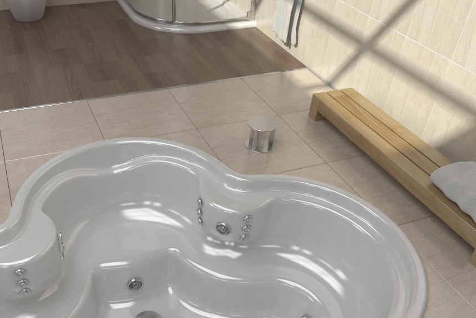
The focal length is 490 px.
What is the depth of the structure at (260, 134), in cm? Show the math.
Edges: (260, 115), (260, 152)
Actual size ≈ 18.9 cm
Size in the image = 152 − 115 = 37 px
Depth = focal length × actual size / size in the image = 490 × 18.9 / 37 = 250.3 cm
